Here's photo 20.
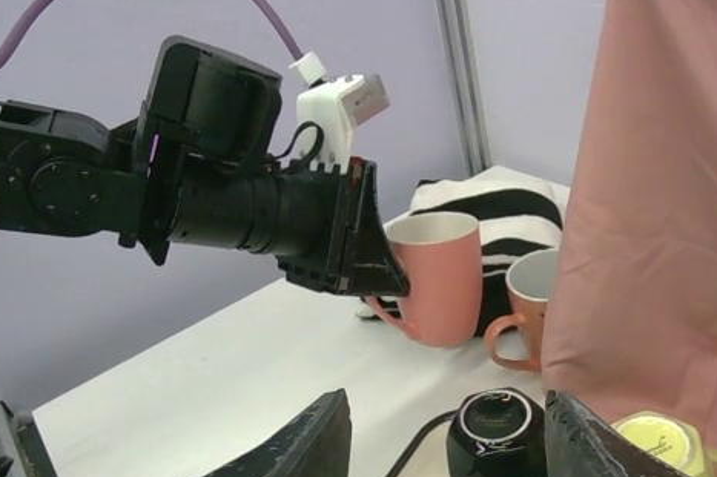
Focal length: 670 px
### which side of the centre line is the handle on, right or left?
Right.

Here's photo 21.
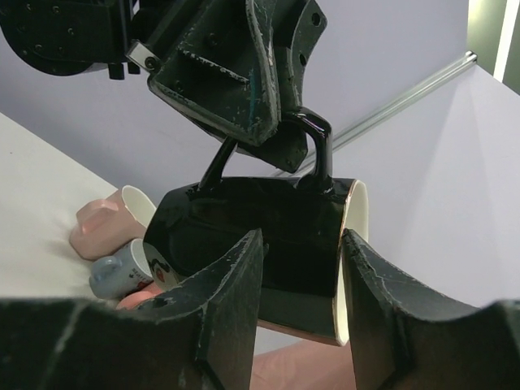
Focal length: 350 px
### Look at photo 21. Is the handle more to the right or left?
Left.

